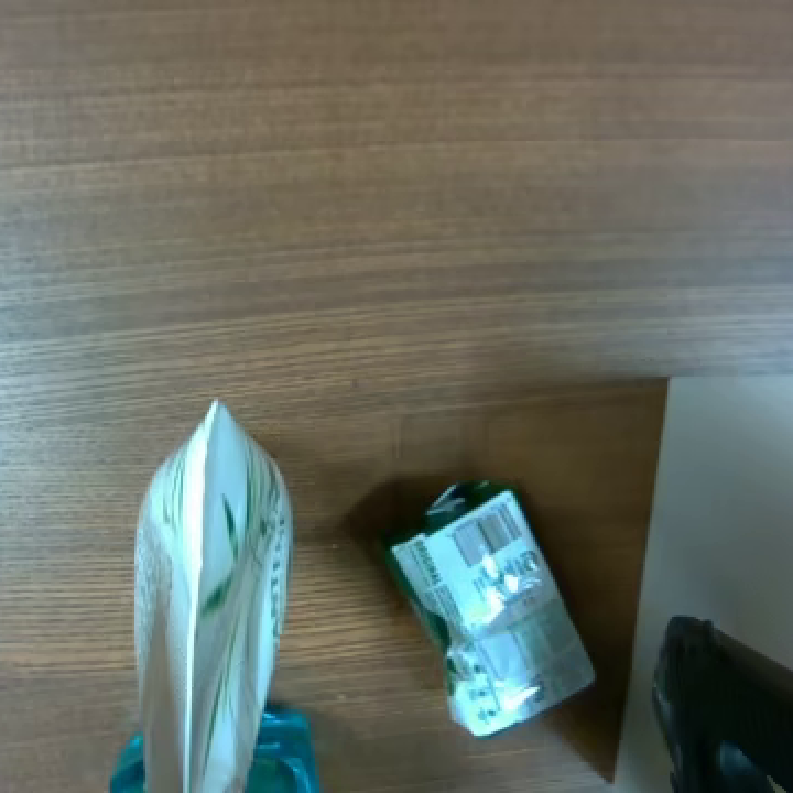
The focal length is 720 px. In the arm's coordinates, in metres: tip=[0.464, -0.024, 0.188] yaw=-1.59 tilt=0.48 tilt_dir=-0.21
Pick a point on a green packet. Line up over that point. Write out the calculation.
Green packet: pixel (463, 560)
Going straight down, the gripper lands at: (265, 484)
Error right in the picture ≈ 0.074 m
Error up in the picture ≈ -0.025 m
Picture right, in the arm's axes = (cos(yaw), sin(yaw)) = (cos(-1.59), sin(-1.59)) = (-0.019, -1.000)
Picture up, in the arm's axes = (-sin(yaw), cos(yaw)) = (1.000, -0.019)
Move = error right × picture right + error up × picture up = 0.074 × (-0.019, -1.000) + (-0.025) × (1.000, -0.019) = (-0.026, -0.074) m
Target = tip + move = (0.464, -0.024) + (-0.026, -0.074) = (0.438, -0.098) m
Length of the move = √((-0.026)² + (-0.074)²) = 0.078 m
Already lined up (within 0.02 m)? 0.078 ≥ 0.02, so no
